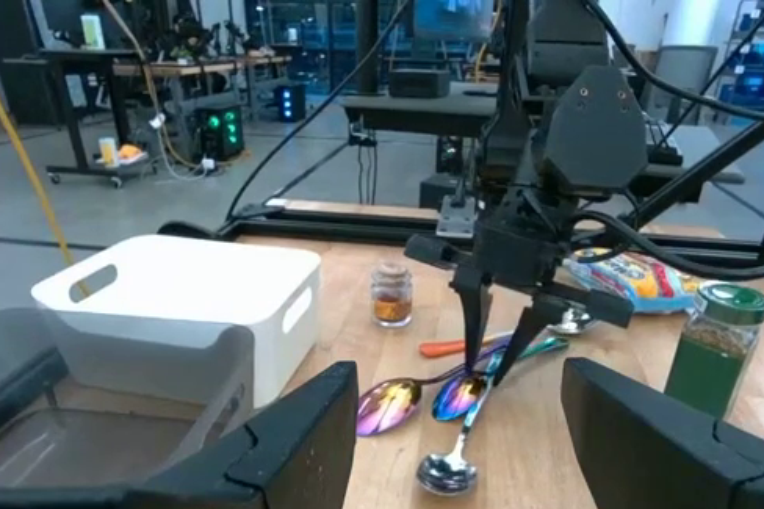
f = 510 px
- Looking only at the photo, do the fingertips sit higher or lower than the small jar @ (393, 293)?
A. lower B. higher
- A
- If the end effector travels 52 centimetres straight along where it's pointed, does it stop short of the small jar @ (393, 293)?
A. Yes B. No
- B
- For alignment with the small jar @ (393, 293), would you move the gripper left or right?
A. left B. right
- A
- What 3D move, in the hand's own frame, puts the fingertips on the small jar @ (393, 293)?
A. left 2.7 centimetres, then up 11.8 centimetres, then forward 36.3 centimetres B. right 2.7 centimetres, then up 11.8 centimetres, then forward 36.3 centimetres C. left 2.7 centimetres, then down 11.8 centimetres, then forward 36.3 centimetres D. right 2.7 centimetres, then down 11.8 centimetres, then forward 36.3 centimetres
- C
